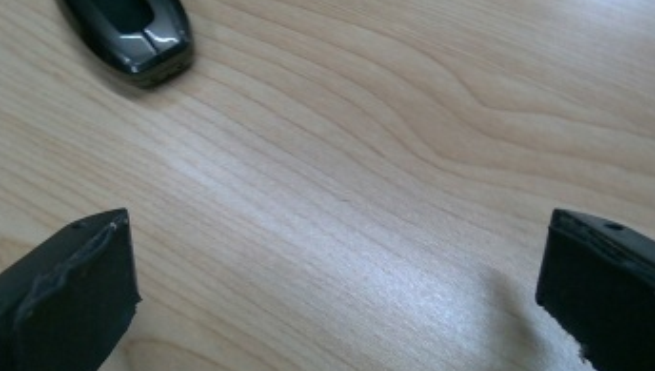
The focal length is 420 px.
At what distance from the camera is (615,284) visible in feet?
0.232

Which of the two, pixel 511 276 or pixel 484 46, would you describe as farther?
pixel 484 46

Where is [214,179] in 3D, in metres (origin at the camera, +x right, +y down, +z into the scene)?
(-0.036, -0.002, 0.128)

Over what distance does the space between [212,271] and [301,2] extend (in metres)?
0.113

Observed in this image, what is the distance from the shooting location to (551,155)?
0.422 feet

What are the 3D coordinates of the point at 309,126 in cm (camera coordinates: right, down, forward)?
(-0.6, -1.9, 13.7)

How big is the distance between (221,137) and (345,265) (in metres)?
0.059

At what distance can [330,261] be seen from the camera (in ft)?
0.375

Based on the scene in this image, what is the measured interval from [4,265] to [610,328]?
5.94 inches

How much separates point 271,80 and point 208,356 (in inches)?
3.67

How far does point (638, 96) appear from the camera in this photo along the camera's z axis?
0.138 m

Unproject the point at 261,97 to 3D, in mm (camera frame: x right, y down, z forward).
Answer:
(-23, -30, 144)

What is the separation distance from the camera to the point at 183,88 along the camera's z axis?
0.484 feet

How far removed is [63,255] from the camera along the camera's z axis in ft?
0.207

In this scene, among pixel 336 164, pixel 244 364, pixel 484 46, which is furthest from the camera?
pixel 484 46

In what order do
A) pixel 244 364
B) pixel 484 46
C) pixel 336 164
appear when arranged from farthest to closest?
1. pixel 484 46
2. pixel 336 164
3. pixel 244 364

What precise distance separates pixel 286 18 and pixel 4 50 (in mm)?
117

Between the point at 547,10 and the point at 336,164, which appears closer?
the point at 336,164

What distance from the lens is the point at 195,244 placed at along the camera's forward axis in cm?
11.8

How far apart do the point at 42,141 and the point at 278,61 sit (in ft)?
0.289

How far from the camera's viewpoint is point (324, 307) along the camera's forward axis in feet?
0.355

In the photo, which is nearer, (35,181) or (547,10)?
(35,181)

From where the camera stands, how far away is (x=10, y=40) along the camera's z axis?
0.540ft
